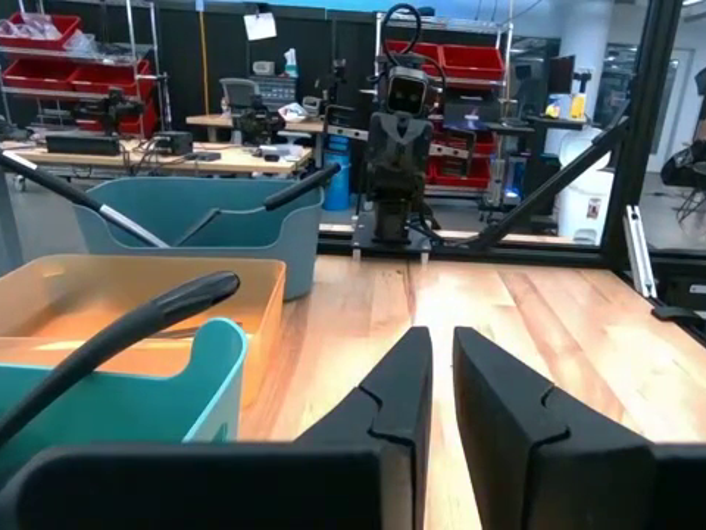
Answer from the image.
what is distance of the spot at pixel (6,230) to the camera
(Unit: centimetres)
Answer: 259.1 centimetres
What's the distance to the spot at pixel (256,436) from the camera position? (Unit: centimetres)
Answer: 36.1 centimetres
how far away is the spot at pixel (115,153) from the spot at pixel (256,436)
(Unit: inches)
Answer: 81.0 inches
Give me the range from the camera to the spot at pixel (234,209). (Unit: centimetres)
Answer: 69.0 centimetres
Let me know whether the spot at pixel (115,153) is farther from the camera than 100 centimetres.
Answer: yes
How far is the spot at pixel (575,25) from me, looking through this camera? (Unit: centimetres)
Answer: 457.4 centimetres
